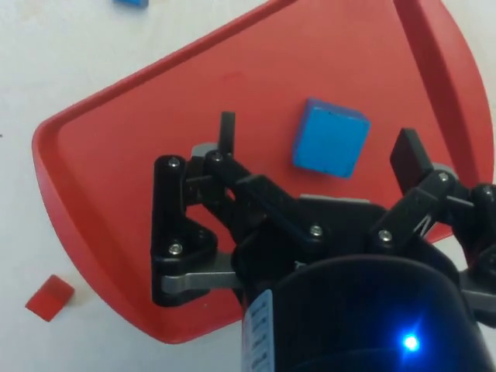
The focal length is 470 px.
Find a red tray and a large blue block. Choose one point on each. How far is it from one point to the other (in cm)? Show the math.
Red tray: pixel (194, 101), depth ≈ 41.8 cm
Large blue block: pixel (331, 138), depth ≈ 37.3 cm
Difference across the image ≈ 12.0 cm
Depth difference = 41.8 − 37.3 = 4.5 cm
Distance = √(difference across the image² + depth difference²) = √(12.0² + 4.5²) = 12.8 cm
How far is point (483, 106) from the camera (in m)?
0.388
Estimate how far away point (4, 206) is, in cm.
46.1
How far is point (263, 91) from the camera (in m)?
0.413
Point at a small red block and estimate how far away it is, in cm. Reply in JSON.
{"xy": [49, 297], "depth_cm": 46.7}
